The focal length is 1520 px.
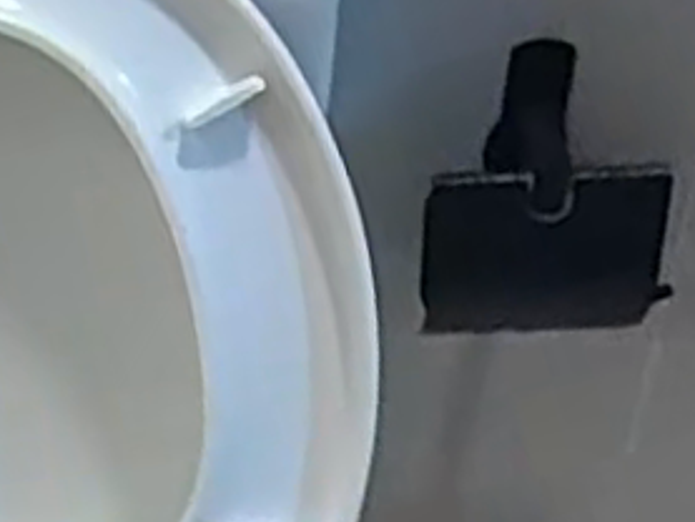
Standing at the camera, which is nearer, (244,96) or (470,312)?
(244,96)

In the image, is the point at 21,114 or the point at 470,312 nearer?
the point at 21,114

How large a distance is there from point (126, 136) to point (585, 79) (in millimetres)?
334

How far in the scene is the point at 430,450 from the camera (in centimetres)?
97.0

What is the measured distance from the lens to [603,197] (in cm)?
81.5

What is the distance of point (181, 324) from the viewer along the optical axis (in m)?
0.67

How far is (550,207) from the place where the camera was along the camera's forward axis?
0.82 metres

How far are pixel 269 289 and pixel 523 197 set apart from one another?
237mm

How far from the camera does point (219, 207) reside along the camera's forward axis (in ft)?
1.99

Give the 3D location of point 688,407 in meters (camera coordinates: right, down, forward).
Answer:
(0.204, 0.090, 0.983)

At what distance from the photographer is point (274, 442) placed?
0.64m

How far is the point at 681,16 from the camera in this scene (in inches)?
32.55

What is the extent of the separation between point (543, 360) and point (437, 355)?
2.55 inches

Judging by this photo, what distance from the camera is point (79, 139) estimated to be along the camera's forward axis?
61.2 cm

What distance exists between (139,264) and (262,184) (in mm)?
81

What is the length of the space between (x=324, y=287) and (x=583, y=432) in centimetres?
40.0

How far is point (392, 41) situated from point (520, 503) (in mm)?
342

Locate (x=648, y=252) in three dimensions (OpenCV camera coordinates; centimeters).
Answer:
(15.5, -0.4, 84.7)

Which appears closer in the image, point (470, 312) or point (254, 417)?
point (254, 417)

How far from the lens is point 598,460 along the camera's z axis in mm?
996

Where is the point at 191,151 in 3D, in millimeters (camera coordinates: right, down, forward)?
(-60, -43, 592)
